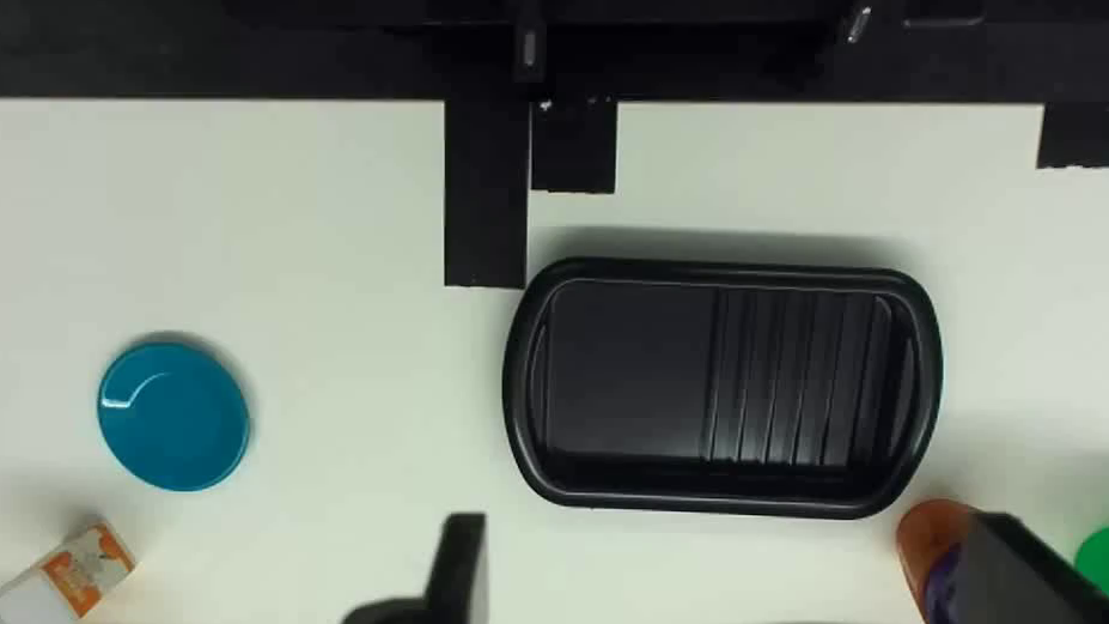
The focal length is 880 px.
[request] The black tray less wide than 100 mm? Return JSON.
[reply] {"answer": false}
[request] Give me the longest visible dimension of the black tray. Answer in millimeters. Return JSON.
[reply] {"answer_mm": 256}
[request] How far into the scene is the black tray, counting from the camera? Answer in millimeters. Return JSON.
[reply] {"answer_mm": 546}
